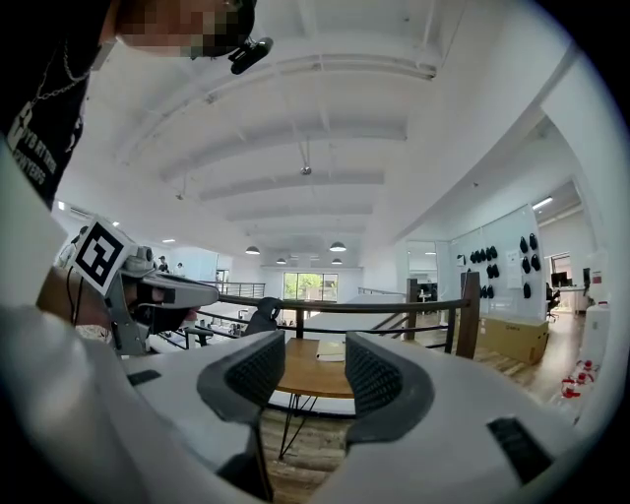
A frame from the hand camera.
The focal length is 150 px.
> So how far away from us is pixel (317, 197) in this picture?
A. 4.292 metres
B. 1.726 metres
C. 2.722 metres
A
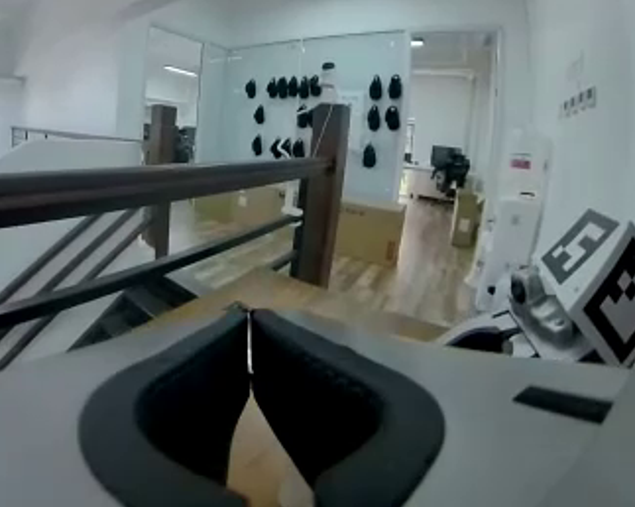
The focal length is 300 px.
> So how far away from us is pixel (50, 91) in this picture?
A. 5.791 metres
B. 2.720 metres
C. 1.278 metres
B
